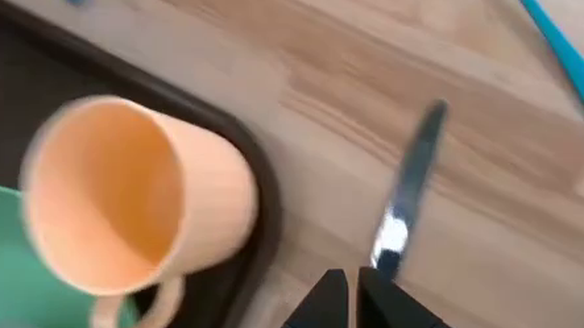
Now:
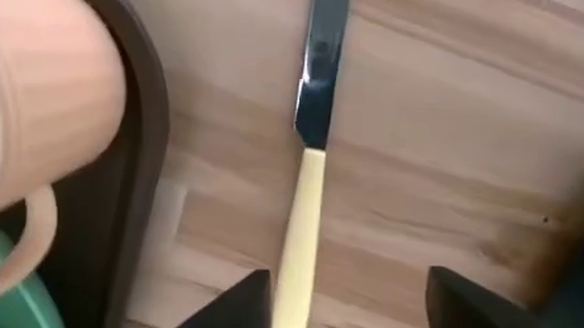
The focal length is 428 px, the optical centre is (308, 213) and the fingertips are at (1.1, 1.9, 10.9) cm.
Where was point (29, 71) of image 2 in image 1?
[209, 197]
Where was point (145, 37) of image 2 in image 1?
[276, 185]
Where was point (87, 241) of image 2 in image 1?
[192, 326]
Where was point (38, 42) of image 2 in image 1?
[218, 180]
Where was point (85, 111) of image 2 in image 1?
[228, 227]
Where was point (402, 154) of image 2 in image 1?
[457, 300]
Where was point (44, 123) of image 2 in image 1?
[204, 229]
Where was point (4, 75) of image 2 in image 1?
[198, 197]
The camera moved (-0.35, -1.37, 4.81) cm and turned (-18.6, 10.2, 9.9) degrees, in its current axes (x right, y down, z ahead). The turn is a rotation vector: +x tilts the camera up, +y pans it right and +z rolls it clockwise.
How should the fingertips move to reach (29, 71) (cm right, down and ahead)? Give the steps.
In image 1: (209, 197)
Lens distortion: small
Without the rotation = (209, 197) rotated by (18.6, -10.2, -9.9) degrees = (100, 73)
Parallax in x = 100 − 29 = 71 px
Pixels from centre = 100 − 308 = -208 px
Depth = (focal length × move right − pixels from centre × move ahead) / parallax = (428 × (-0.35) − (-208) × 4.81) / 71 = (-149.8 − (-1000.48)) / 71 = 850.68 / 71 = 12.0 cm
Right of the camera = (x − centre x) × depth / focal length = (29 − 308) × 12.0 / 428 = -7.8 cm
Down from the camera = (y − centre y) × depth / focal length = (71 − 213) × 12.0 / 428 = -4.0 cm
From the fingertips = (right, down, depth) − fingertips = (-7.8, -4.0, 12.0) − (1.1, 1.9, 10.9) = (-8.9, -5.9, 1.1) cm
Between the fingers? no
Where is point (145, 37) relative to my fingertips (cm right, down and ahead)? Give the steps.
In image 1: (276, 185)
Lens distortion: small
Without the rotation = (276, 185) rotated by (18.6, -10.2, -9.9) degrees = (174, 48)
Parallax in x = 174 − 145 = 29 px
Pixels from centre = 174 − 308 = -134 px
Depth = (focal length × move right − pixels from centre × move ahead) / parallax = (428 × (-0.35) − (-134) × 4.81) / 29 = (-149.8 − (-644.54)) / 29 = 494.74 / 29 = 17.1 cm
Right of the camera = (x − centre x) × depth / focal length = (145 − 308) × 17.1 / 428 = -6.5 cm
Down from the camera = (y − centre y) × depth / focal length = (37 − 213) × 17.1 / 428 = -7.0 cm
From the fingertips = (right, down, depth) − fingertips = (-6.5, -7.0, 17.1) − (1.1, 1.9, 10.9) = (-7.6, -8.9, 6.2) cm
Between the fingers? no
